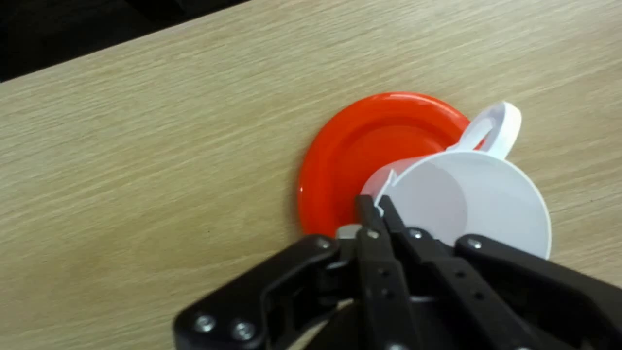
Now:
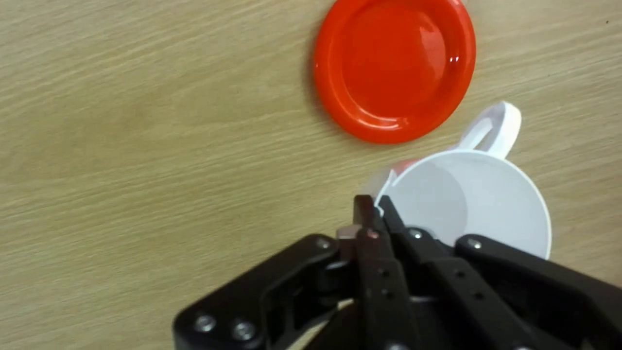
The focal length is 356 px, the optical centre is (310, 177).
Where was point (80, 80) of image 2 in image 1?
[21, 225]
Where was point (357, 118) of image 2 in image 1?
hidden
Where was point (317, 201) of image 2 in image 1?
out of view
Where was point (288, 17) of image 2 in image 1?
[263, 147]
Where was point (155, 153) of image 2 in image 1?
[105, 306]
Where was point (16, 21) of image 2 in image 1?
out of view
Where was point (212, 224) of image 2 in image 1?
out of view
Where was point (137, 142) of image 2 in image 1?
[84, 293]
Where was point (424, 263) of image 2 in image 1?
on the gripper
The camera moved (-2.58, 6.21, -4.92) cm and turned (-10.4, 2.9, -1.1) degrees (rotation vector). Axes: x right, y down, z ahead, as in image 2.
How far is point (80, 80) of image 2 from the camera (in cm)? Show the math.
Match in image 1: (21, 225)
Lens distortion: small
Corrected for the turn = (21, 225) rotated by (10.4, -2.9, 1.1) degrees = (-8, 155)
Disparity in x = -8 − 80 = -88 px
Pixels from centre = -8 − 310 = -318 px
Depth = (focal length × move right − pixels from centre × move ahead) ÷ disparity = (356 × (-2.58) − (-318) × (-4.92)) ÷ (-88) = (-918.48 − 1564.56) ÷ (-88) = -2483.04 ÷ (-88) = 28.2 cm
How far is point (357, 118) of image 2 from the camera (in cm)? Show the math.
Match in image 1: hidden, so can't triangulate
Depth by eye ≈ 30.3 cm
